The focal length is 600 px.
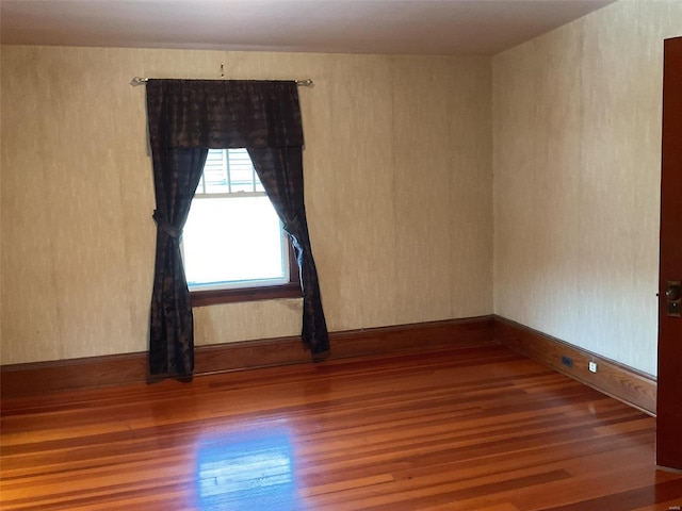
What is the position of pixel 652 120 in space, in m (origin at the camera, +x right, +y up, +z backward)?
(1.85, 0.80, -3.56)

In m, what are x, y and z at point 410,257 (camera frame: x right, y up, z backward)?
(0.61, -0.01, -5.22)

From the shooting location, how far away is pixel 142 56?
14.7 feet

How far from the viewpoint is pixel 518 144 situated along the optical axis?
4949 millimetres

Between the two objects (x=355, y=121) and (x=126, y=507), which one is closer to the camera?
(x=126, y=507)

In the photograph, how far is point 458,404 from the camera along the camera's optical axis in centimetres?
402

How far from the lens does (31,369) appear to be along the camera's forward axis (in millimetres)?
4434

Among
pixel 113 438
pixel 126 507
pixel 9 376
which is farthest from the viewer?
pixel 9 376

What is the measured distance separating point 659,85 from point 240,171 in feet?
9.75

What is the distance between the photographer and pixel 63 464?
3.30 m

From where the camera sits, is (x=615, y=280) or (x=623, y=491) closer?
(x=623, y=491)

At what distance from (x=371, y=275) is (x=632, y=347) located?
2101 millimetres

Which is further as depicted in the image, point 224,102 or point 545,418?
point 224,102

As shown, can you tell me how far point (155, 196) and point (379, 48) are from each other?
6.87 ft

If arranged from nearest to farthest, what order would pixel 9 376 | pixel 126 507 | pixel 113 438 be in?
pixel 126 507, pixel 113 438, pixel 9 376

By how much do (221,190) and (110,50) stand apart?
128 centimetres

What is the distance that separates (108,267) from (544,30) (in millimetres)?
3677

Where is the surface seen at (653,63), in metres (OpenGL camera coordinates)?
(1.83, 1.13, -3.52)

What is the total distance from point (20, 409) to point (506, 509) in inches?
129

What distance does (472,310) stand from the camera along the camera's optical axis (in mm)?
5438

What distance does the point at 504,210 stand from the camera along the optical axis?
17.1 feet

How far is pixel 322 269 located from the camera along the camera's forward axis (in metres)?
5.01

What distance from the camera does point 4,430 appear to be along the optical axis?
380cm
